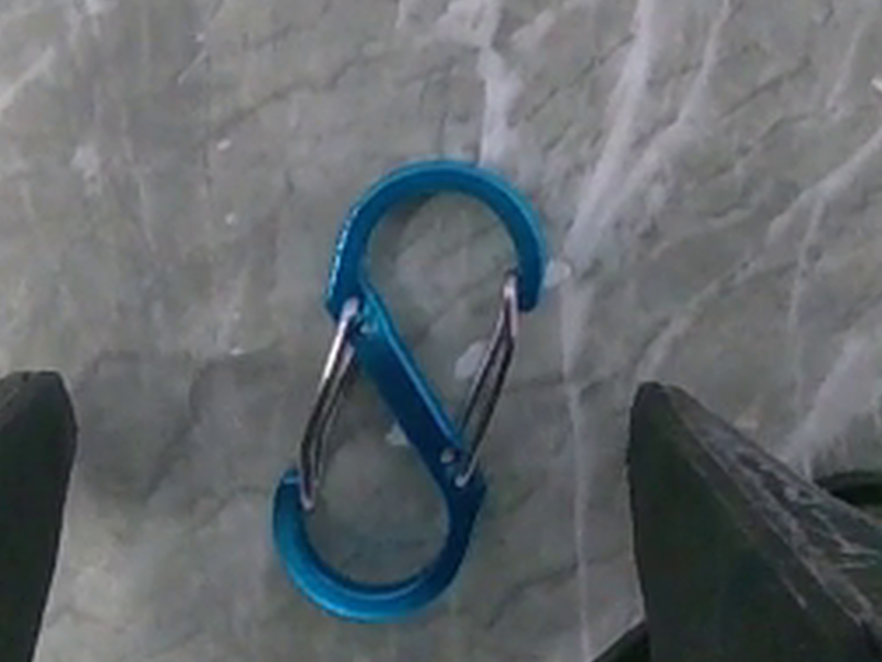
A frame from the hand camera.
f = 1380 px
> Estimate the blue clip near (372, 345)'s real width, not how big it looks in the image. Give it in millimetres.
roughly 20 mm
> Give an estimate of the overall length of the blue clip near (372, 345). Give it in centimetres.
I'd guess 5 cm.
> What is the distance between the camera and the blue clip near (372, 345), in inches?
That's 6 in.
